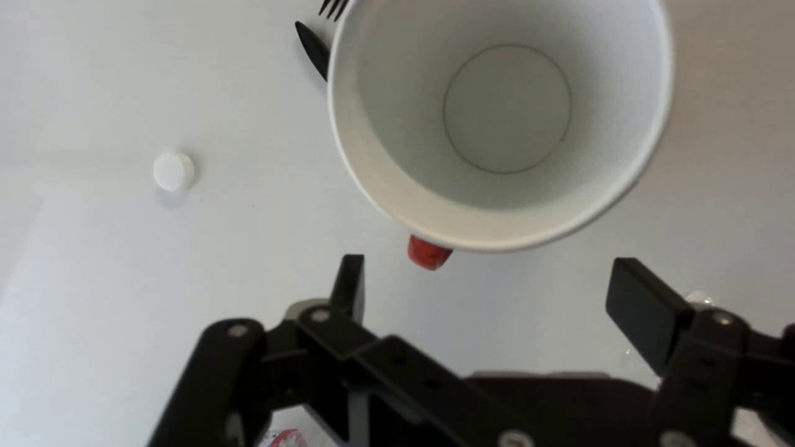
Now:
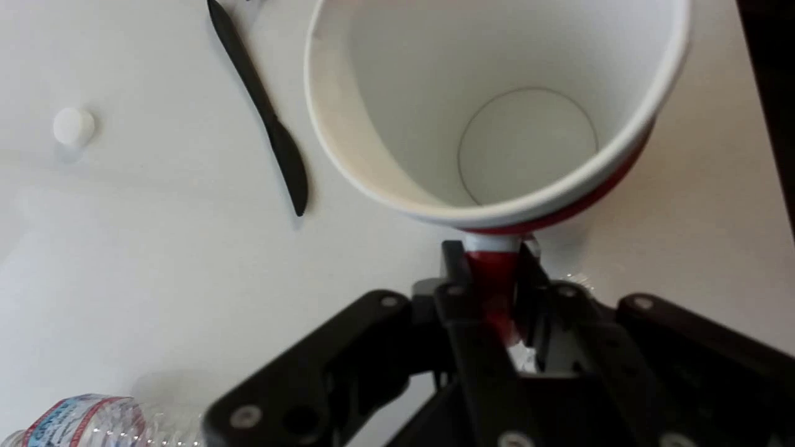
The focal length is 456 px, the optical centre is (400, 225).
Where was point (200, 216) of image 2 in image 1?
[325, 250]
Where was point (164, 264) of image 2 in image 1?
[296, 299]
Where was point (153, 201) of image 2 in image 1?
[273, 239]
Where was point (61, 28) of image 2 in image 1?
[134, 67]
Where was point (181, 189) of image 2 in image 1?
[299, 225]
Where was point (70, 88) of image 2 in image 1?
[159, 131]
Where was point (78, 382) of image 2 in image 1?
hidden
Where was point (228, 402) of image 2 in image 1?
on the gripper
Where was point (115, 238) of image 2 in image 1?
[240, 277]
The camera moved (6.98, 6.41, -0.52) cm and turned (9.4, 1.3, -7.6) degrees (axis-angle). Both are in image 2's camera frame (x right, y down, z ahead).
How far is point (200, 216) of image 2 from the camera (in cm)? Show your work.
In image 1: (325, 250)
Lens distortion: small
Without the rotation = (325, 250) rotated by (-9.4, -1.3, 7.6) degrees = (305, 315)
Disparity in x = 305 - 200 = 105 px
Pixels from centre = 305 - 400 = -95 px
Depth = (focal length × move right - pixels from centre × move ahead) / disparity = (456 × 6.98 - (-95) × (-0.52)) / 105 = (3182.88 - 49.4) / 105 = 3133.48 / 105 = 29.8 cm
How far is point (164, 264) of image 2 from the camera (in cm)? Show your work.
In image 1: (296, 299)
Lens distortion: small
Without the rotation = (296, 299) rotated by (-9.4, -1.3, 7.6) degrees = (266, 363)
Disparity in x = 266 - 164 = 102 px
Pixels from centre = 266 - 400 = -134 px
Depth = (focal length × move right - pixels from centre × move ahead) / disparity = (456 × 6.98 - (-134) × (-0.52)) / 102 = (3182.88 - 69.68) / 102 = 3113.2 / 102 = 30.5 cm
